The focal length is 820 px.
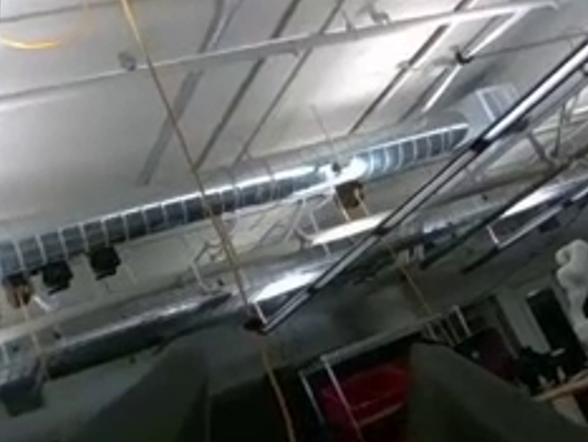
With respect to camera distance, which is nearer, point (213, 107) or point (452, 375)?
point (452, 375)

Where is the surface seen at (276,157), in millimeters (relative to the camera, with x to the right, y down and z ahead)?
(-116, -371, 4861)

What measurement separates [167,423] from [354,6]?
401.5 cm

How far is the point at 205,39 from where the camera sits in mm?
3639

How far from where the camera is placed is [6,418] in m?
4.886

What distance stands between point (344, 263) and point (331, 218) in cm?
31.1

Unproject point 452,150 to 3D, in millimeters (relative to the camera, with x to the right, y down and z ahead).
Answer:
(1009, -452, 5388)

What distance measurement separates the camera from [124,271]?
5113 millimetres

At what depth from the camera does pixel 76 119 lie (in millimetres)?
3717

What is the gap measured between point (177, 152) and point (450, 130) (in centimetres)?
183.6

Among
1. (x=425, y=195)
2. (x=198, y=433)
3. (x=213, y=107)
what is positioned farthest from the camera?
(x=425, y=195)

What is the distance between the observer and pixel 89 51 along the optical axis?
3.344 meters

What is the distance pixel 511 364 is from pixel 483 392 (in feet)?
16.262

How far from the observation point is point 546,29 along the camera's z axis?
5.072m

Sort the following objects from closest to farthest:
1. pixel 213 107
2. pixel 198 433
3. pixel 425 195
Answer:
pixel 198 433 → pixel 213 107 → pixel 425 195

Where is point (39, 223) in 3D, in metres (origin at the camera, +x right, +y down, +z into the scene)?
(-1.349, 0.013, 4.222)

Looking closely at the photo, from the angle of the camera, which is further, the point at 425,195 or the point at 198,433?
the point at 425,195

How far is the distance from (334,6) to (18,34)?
1.486m

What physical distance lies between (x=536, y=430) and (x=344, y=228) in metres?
5.343

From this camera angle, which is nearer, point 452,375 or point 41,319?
point 452,375

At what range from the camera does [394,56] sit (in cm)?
458.0

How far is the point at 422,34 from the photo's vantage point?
4.490 m

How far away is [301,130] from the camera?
4853 millimetres
